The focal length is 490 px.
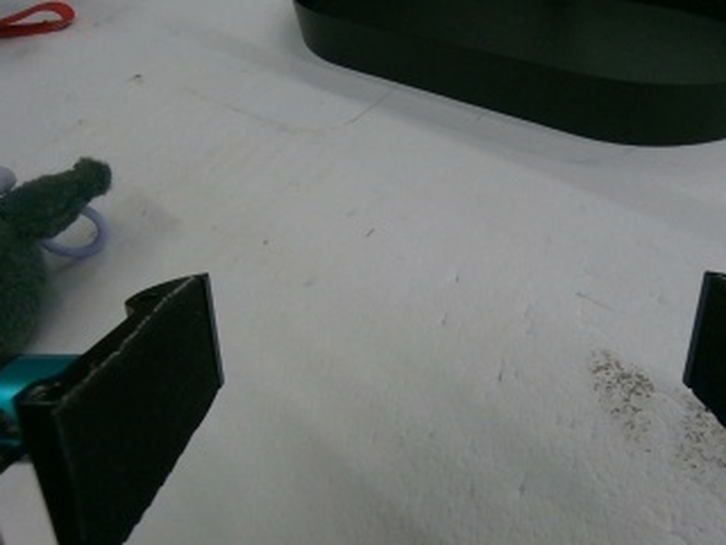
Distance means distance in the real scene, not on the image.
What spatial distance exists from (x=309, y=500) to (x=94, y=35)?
1.286 feet

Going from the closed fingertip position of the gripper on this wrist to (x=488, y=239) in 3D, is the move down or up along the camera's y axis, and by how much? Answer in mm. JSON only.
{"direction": "up", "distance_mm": 19}

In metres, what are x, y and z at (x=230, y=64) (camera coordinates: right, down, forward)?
(-0.083, -0.131, 0.316)

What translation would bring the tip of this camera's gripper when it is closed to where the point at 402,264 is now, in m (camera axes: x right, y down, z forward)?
(-0.002, -0.009, 0.077)

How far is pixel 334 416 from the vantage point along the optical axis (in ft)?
0.506

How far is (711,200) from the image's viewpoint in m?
0.181

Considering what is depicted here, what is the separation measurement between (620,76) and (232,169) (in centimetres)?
19.9

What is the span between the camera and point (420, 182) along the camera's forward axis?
0.216 metres

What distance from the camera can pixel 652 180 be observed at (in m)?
0.193

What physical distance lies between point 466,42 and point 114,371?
27.9 centimetres

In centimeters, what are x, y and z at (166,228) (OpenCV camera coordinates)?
(-8.7, -2.0, 22.6)

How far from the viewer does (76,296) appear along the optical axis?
0.682 ft

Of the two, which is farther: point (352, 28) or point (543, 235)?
point (352, 28)

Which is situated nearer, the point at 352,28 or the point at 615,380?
the point at 615,380

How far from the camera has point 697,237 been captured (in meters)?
0.171

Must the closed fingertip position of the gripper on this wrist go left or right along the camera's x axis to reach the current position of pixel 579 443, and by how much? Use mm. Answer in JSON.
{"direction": "right", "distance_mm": 44}

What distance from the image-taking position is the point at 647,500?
0.122m

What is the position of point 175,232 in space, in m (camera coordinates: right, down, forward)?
(-0.081, -0.017, 0.222)

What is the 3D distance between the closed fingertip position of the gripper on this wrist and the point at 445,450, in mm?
54

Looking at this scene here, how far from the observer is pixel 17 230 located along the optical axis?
17.9cm

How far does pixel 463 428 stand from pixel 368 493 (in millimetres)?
33

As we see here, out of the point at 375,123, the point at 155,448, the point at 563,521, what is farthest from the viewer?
the point at 375,123

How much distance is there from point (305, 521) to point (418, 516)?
3.1 cm

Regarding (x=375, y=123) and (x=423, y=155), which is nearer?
(x=423, y=155)

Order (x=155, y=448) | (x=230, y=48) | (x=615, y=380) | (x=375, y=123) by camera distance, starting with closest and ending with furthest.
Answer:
(x=155, y=448), (x=615, y=380), (x=375, y=123), (x=230, y=48)

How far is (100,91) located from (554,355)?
314 millimetres

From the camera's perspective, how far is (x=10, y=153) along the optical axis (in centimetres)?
29.2
